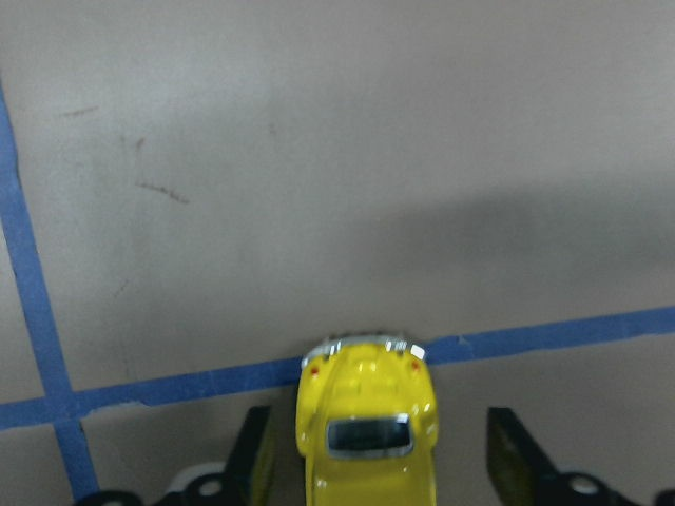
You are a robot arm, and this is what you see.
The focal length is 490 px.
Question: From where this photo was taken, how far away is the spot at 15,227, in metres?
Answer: 0.169 metres

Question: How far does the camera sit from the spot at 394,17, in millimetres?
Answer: 159 millimetres

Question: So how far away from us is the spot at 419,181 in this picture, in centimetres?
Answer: 16.6 centimetres

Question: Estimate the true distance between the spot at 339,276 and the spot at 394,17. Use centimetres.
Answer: 8.8 centimetres

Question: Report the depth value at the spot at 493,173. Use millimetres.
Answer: 166 millimetres

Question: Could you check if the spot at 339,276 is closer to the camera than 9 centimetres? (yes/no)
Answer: no

